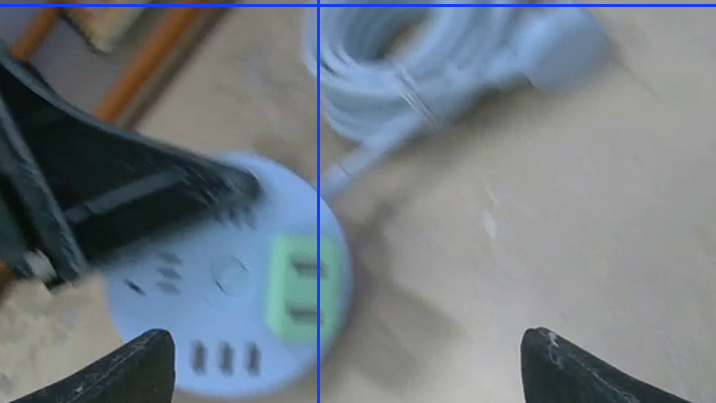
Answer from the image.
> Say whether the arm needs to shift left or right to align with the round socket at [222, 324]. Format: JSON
{"result": "left"}
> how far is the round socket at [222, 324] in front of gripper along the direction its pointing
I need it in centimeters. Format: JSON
{"result_cm": 7.2}
